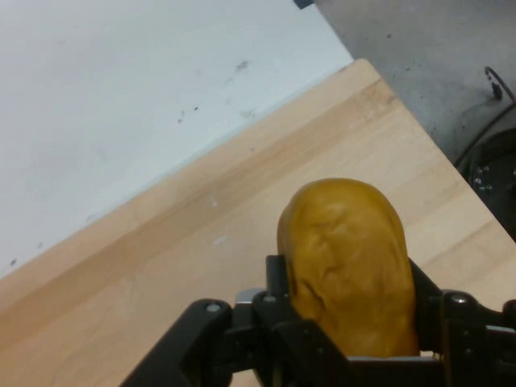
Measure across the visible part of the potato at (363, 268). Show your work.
Physical span ~ 3.9 cm
Edge pixels: (289, 282), (408, 260)
Span in the image = sqrt((408 - 289)**2 + (282 - 260)**2) = 121 px
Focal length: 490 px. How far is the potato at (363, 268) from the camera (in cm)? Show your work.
Depth = focal length * physical span / span in the image = 490 * 3.9 / 121 = 15.8 cm
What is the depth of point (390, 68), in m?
1.017
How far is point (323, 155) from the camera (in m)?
0.332
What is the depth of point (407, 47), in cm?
102.8
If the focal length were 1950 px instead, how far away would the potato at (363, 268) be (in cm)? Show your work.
Depth = focal length * physical span / span in the image = 1950 * 3.9 / 121 = 62.9 cm
